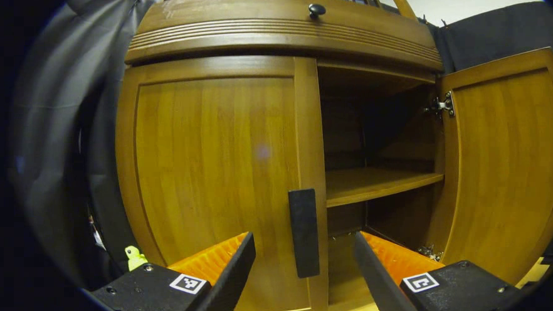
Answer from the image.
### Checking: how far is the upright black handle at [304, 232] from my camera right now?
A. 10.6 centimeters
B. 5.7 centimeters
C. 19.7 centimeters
C. 19.7 centimeters

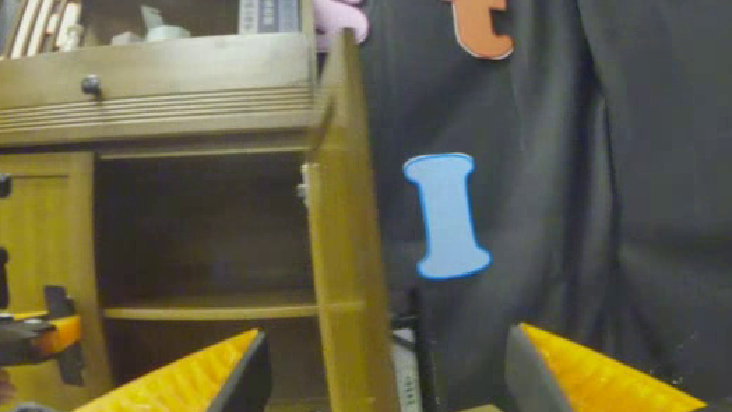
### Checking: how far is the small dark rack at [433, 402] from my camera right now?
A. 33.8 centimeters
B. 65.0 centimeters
B. 65.0 centimeters

